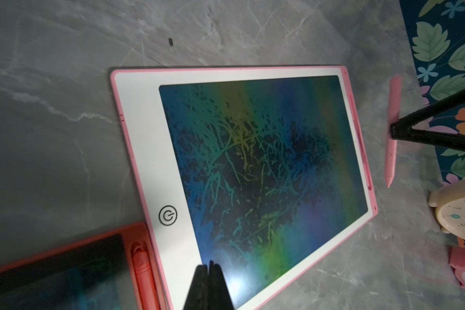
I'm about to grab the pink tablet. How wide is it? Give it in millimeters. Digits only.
190
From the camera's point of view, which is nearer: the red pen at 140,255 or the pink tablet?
red pen
